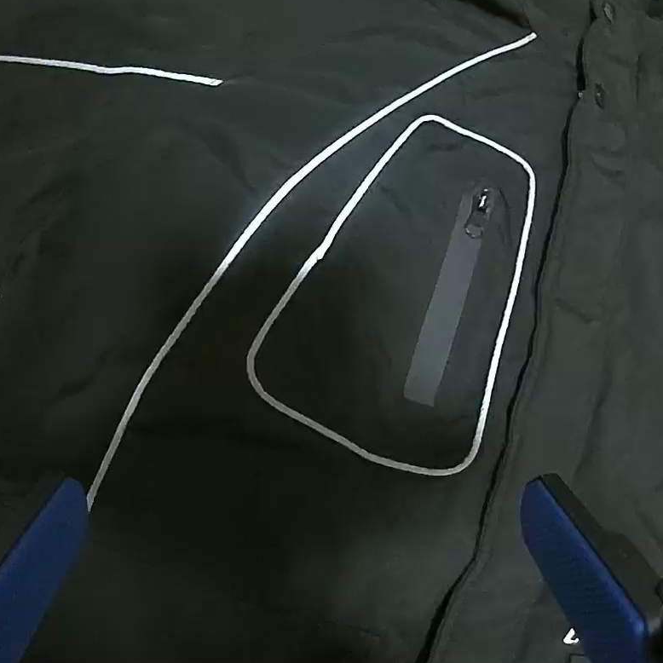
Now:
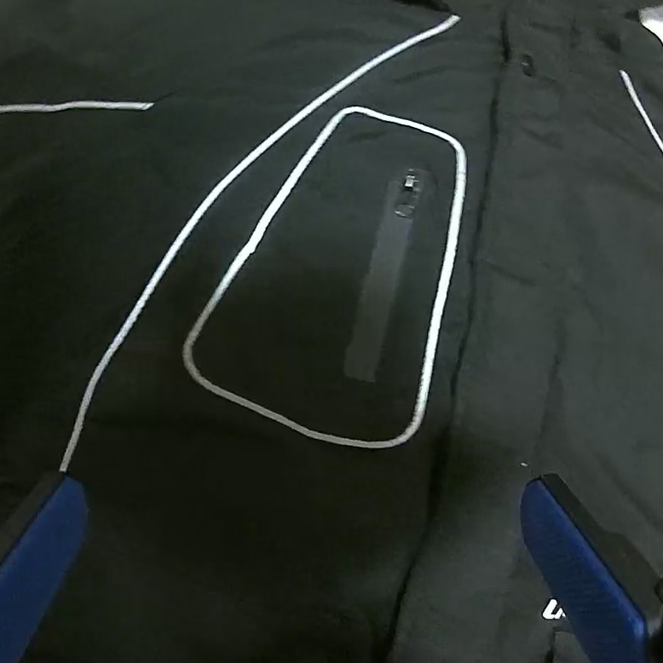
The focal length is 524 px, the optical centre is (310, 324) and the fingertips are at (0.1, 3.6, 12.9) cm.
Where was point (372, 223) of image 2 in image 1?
[442, 241]
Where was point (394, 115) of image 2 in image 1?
[471, 130]
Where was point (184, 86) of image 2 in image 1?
[256, 67]
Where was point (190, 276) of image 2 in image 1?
[252, 279]
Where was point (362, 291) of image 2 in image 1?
[428, 312]
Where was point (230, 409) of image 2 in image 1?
[289, 427]
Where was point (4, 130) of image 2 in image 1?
[50, 88]
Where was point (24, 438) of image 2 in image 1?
[54, 443]
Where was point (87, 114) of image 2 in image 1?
[147, 83]
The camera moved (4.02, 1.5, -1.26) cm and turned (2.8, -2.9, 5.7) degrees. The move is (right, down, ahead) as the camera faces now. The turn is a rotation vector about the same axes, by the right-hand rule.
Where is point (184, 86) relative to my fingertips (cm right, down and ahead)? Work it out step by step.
Same point in image 1: (256, 67)
Lens distortion: too large to triangulate
Depth by eye ≈ 25.0 cm
Right of the camera ≈ -6.6 cm
Down from the camera ≈ -12.5 cm
From the fingertips = (right, down, depth) - fingertips = (-6.6, -12.5, 25.0) - (0.1, 3.6, 12.9) = (-6.7, -16.1, 12.1) cm
Between the fingers? no
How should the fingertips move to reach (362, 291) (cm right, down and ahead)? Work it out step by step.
Same point in image 1: (428, 312)
Lens distortion: small
Without the rotation = (428, 312) rotated by (-2.8, 2.9, -5.7) degrees = (456, 324)
Parallax in x = 456 - 362 = 94 px
Pixels from centre = 456 - 310 = 146 px
Depth = (focal length * move right - pixels from centre * move ahead) / parallax = (524 * 4.02 - 146 * (-1.26)) / 94 = (2106.48 - (-183.96)) / 94 = 2290.44 / 94 = 24.4 cm
Right of the camera = (x - centre x) * depth / focal length = (362 - 310) * 24.4 / 524 = 2.4 cm
Down from the camera = (y - centre y) * depth / focal length = (291 - 324) * 24.4 / 524 = -1.5 cm
From the fingertips = (right, down, depth) - fingertips = (2.4, -1.5, 24.4) - (0.1, 3.6, 12.9) = (2.3, -5.1, 11.5) cm
Between the fingers? no
